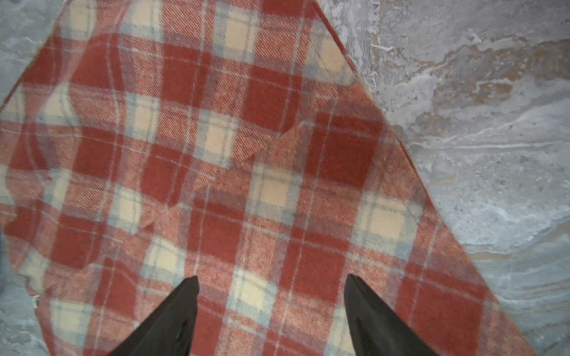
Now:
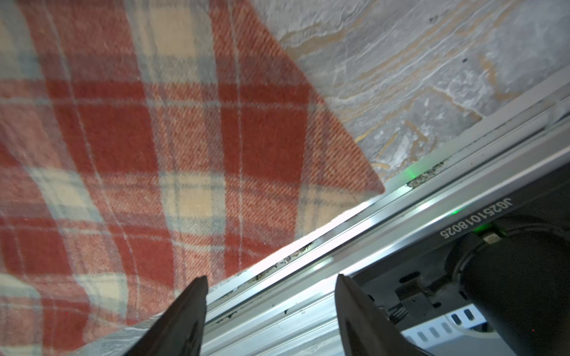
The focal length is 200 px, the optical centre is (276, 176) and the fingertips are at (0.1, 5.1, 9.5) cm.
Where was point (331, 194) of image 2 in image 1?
out of view
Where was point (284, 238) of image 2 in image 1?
out of view
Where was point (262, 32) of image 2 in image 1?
[457, 246]
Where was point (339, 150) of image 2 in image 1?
[516, 349]
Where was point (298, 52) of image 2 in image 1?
[472, 257]
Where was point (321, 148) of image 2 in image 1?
[497, 340]
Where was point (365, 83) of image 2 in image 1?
[527, 294]
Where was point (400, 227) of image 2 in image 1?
out of view
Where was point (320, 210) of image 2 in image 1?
out of view
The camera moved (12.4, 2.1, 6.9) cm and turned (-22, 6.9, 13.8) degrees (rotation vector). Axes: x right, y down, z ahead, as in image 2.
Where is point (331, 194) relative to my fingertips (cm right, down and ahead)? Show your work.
Match in image 1: out of view, so can't triangulate
Depth by eye ≈ 12.5 cm
Right of the camera = (x − centre x) × depth ÷ focal length = (331 − 276) × 12.5 ÷ 200 = 3.4 cm
Down from the camera = (y − centre y) × depth ÷ focal length = (194 − 176) × 12.5 ÷ 200 = 1.1 cm
Offset = (right, down, depth) − fingertips = (3.4, 1.1, 12.5) − (0.1, 5.1, 9.5) = (3.3, -4.0, 3.0) cm
Is that point where the fingertips would close? no
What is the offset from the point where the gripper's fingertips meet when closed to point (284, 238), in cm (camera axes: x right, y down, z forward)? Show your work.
Match in image 1: out of view, so can't triangulate
Depth by eye ≈ 14.0 cm
Right of the camera ≈ 0.6 cm
Down from the camera ≈ 4.0 cm
Offset = (right, down, depth) − fingertips = (0.6, 4.0, 14.0) − (0.1, 5.1, 9.5) = (0.5, -1.1, 4.5) cm
Is that point where the fingertips would close? no
